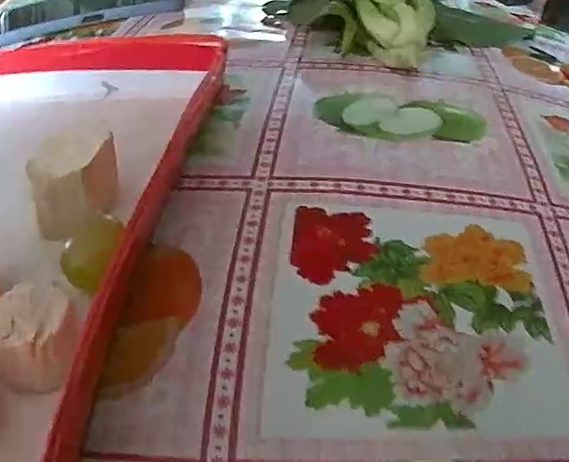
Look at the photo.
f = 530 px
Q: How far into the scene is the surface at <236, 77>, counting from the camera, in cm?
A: The surface at <236, 77> sits about 29.2 centimetres away.
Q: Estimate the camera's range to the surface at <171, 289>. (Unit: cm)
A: About 17.4 centimetres.
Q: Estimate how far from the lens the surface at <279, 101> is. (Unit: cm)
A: That's 26.9 centimetres.
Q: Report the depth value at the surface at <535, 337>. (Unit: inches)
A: 6.3 inches or so.
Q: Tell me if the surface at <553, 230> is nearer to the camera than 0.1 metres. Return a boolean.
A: False
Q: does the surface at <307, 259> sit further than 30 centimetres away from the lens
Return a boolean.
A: False
